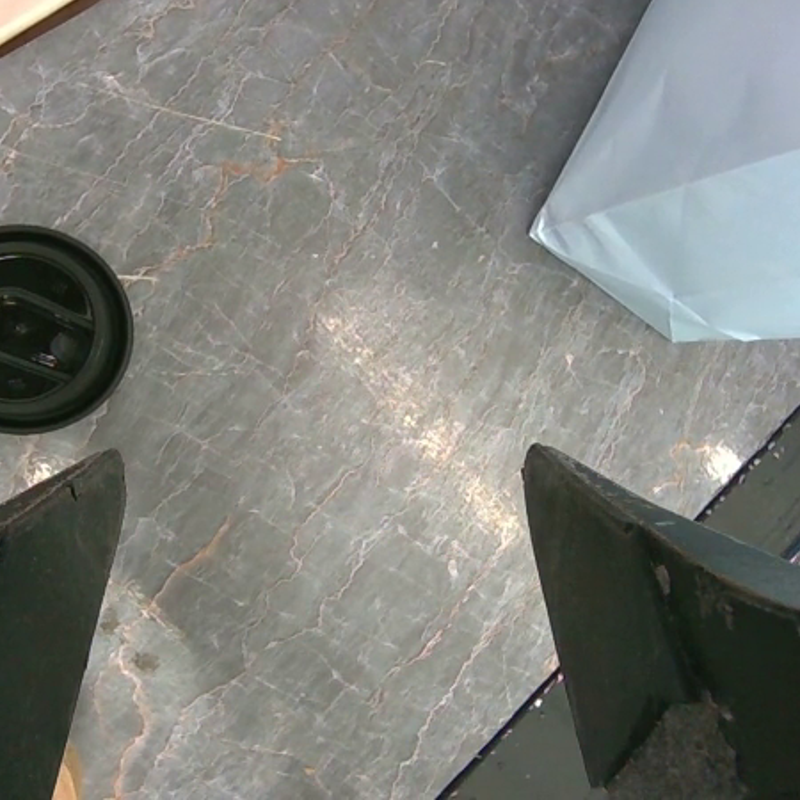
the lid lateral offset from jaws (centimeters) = left 12.5
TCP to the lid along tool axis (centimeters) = 11.7
